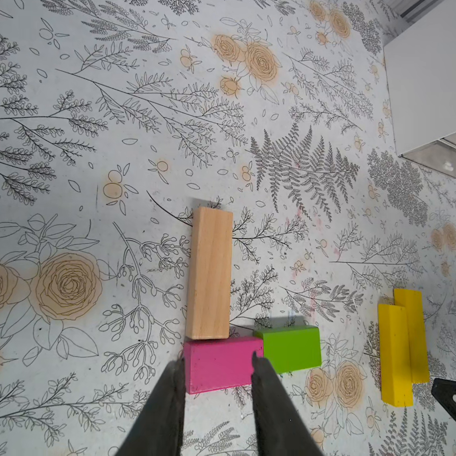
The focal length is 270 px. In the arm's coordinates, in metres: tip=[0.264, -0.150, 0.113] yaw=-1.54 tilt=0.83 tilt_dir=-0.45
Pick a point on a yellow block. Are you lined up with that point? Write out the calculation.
Yellow block: at (407, 297)
Where the gripper would land if lowered vertically: (144, 331)
Error right in the picture ≈ 0.288 m
Error up in the picture ≈ 0.018 m
Picture right, in the arm's axes = (cos(yaw), sin(yaw)) = (cos(-1.54), sin(-1.54)) = (0.031, -1.000)
Picture up, in the arm's axes = (-sin(yaw), cos(yaw)) = (1.000, 0.031)
Move = error right × picture right + error up × picture up = 0.288 × (0.031, -1.000) + 0.018 × (1.000, 0.031) = (0.027, -0.287) m
Goal = tip + move = (0.264, -0.150) + (0.027, -0.287) = (0.291, -0.437) m
Length of the move = √(0.027² + (-0.287)²) = 0.288 m
Lined up (within 0.02 m)? 0.288 ≥ 0.02, so no
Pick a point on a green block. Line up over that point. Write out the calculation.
Green block: at (290, 343)
Where the gripper would land if lowered vertically: (144, 331)
Error right in the picture ≈ 0.115 m
Error up in the picture ≈ -0.014 m
Picture right, in the arm's axes = (cos(yaw), sin(yaw)) = (cos(-1.54), sin(-1.54)) = (0.031, -1.000)
Picture up, in the arm's axes = (-sin(yaw), cos(yaw)) = (1.000, 0.031)
Move = error right × picture right + error up × picture up = 0.115 × (0.031, -1.000) + (-0.014) × (1.000, 0.031) = (-0.010, -0.115) m
Goal = tip + move = (0.264, -0.150) + (-0.010, -0.115) = (0.254, -0.265) m
Length of the move = √((-0.010)² + (-0.115)²) = 0.115 m
Lined up already (within 0.02 m)? 0.115 ≥ 0.02, so no
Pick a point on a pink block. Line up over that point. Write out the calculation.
Pink block: at (218, 360)
Where the gripper would land if lowered vertically: (144, 331)
Error right in the picture ≈ 0.048 m
Error up in the picture ≈ -0.020 m
Picture right, in the arm's axes = (cos(yaw), sin(yaw)) = (cos(-1.54), sin(-1.54)) = (0.031, -1.000)
Picture up, in the arm's axes = (-sin(yaw), cos(yaw)) = (1.000, 0.031)
Move = error right × picture right + error up × picture up = 0.048 × (0.031, -1.000) + (-0.020) × (1.000, 0.031) = (-0.019, -0.049) m
Goal = tip + move = (0.264, -0.150) + (-0.019, -0.049) = (0.245, -0.199) m
Length of the move = √((-0.019)² + (-0.049)²) = 0.053 m
Lined up already (within 0.02 m)? 0.053 ≥ 0.02, so no
